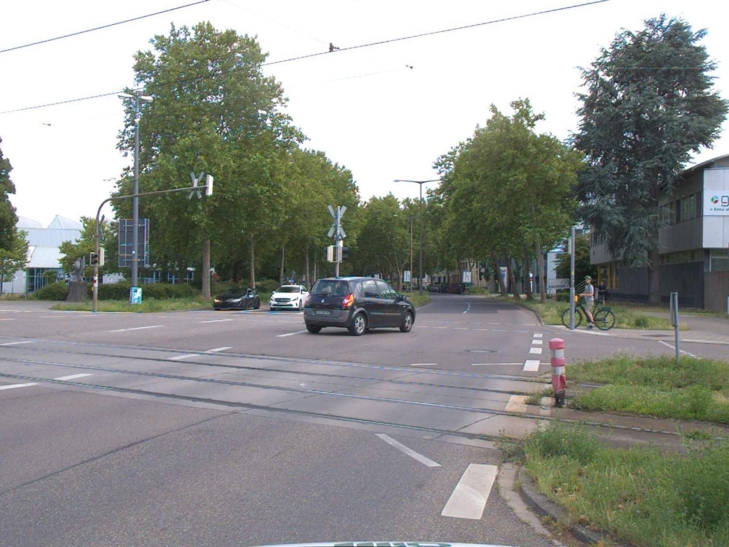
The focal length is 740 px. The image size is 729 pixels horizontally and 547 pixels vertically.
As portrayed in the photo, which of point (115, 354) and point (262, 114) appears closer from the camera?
point (115, 354)

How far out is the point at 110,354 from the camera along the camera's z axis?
15.1 metres

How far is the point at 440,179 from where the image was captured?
241 feet

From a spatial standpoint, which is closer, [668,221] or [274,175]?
[274,175]

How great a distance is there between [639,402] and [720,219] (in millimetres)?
41520

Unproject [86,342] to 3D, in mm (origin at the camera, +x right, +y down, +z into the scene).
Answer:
(-6742, 1600, 17748)

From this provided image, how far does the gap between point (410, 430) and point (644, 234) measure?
42.3 metres

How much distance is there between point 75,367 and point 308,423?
6521mm

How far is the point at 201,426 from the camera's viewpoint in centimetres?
748

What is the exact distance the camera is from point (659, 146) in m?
46.8

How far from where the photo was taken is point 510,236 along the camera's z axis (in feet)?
224

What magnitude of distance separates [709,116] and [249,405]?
45.5 metres

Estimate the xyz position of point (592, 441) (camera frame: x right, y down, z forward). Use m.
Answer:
(1.89, 1.33, 6.15)

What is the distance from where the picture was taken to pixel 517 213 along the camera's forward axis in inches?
1986

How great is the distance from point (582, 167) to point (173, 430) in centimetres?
4664

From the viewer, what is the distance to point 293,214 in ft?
206

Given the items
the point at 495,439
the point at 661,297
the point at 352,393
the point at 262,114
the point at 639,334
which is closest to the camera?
the point at 495,439

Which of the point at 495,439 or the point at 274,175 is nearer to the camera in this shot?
the point at 495,439

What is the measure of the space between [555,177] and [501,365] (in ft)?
105

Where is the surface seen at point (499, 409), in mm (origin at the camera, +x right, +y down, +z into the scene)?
(1636, 1576, 8970)

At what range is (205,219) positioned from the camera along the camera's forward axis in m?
46.2

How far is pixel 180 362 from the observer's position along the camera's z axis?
13764 mm

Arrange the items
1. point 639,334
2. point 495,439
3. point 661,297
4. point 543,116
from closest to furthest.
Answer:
1. point 495,439
2. point 639,334
3. point 543,116
4. point 661,297
